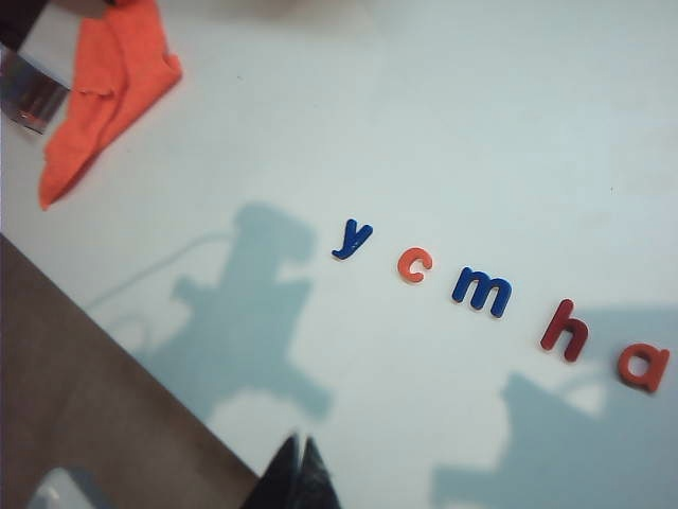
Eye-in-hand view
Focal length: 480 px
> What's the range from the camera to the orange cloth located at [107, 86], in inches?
23.4 inches
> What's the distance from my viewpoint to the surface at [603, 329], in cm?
27.0 centimetres
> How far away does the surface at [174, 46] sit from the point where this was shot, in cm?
57.6 centimetres
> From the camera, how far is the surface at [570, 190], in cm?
30.3 centimetres
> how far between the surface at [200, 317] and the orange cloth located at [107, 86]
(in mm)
353 millimetres
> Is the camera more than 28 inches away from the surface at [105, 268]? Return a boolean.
false
